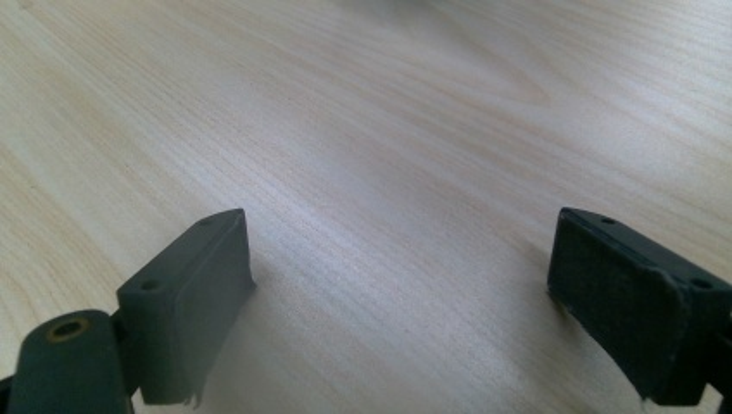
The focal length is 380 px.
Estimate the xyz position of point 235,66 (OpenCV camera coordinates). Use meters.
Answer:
(-0.050, -0.054, 0.143)

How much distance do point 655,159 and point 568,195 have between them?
0.03 meters

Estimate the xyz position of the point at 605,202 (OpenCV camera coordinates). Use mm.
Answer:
(73, -1, 113)

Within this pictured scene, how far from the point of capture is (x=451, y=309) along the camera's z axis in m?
0.10

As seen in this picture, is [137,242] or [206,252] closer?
[206,252]

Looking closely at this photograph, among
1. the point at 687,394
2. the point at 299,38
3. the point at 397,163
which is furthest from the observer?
the point at 299,38

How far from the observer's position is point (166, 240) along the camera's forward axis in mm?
107

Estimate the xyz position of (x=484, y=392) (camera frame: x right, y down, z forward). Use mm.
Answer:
(28, 44, 89)

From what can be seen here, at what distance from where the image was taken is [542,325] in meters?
0.10

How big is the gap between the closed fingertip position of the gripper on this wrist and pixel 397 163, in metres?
0.02

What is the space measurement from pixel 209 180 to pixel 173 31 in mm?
79

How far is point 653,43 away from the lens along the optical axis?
14.6 centimetres

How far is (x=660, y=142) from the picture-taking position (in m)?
0.12

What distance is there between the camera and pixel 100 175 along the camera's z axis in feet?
0.39

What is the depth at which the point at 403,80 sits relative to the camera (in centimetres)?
13.8

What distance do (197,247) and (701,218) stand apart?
13.8 centimetres

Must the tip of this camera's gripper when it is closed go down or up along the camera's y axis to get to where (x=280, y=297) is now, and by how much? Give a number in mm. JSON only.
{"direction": "down", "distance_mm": 18}

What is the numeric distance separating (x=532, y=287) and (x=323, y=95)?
0.09m

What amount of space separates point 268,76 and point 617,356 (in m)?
0.13

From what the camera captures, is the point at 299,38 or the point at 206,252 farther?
the point at 299,38

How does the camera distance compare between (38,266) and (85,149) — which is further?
(85,149)

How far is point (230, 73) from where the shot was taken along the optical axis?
141 millimetres

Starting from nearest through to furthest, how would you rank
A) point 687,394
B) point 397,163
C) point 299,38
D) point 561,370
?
point 687,394 → point 561,370 → point 397,163 → point 299,38

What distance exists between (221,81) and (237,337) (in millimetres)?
93

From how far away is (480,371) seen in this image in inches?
3.57

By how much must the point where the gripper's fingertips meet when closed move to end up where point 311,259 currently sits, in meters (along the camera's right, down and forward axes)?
(-0.024, 0.008, -0.007)

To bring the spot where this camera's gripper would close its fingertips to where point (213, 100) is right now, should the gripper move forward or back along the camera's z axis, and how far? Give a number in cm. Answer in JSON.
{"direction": "forward", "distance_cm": 2.2}
